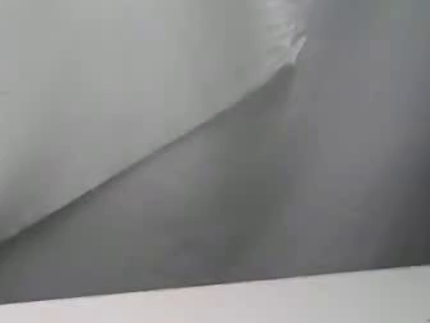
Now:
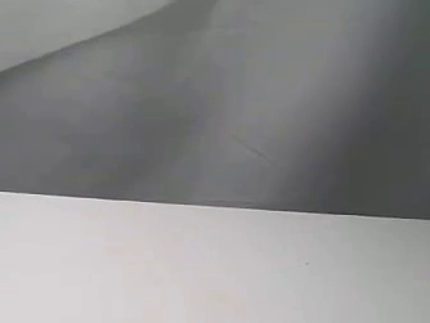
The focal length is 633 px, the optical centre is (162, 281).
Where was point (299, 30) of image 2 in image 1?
[380, 87]
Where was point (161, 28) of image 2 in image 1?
[244, 114]
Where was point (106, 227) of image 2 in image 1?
[219, 313]
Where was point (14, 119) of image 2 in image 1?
[120, 220]
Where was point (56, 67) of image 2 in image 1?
[151, 168]
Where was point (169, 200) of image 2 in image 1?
[277, 270]
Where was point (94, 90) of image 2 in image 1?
[189, 181]
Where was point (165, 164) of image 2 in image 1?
[267, 236]
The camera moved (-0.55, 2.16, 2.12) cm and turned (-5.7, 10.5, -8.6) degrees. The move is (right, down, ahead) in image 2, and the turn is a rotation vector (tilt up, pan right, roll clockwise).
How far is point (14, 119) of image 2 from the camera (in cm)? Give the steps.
Same point in image 1: (120, 220)
Lens distortion: small
Without the rotation = (120, 220) rotated by (5.7, -10.5, 8.6) degrees = (15, 138)
Parallax in y = 138 - 119 = 19 px
Pixels from centre = 138 - 281 = -143 px
Depth = (focal length * move down - pixels from centre * move ahead) / parallax = (633 * 2.16 - (-143) * 2.12) / 19 = (1367.28 - (-303.16)) / 19 = 1670.44 / 19 = 87.9 cm
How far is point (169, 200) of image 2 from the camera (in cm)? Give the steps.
Same point in image 1: (277, 270)
Lens distortion: small
Without the rotation = (277, 270) rotated by (5.7, -10.5, 8.6) degrees = (165, 216)
Parallax in y = 216 - 200 = 16 px
Pixels from centre = 216 - 281 = -65 px
Depth = (focal length * move down - pixels from centre * move ahead) / parallax = (633 * 2.16 - (-65) * 2.12) / 16 = (1367.28 - (-137.8)) / 16 = 1505.08 / 16 = 94.1 cm
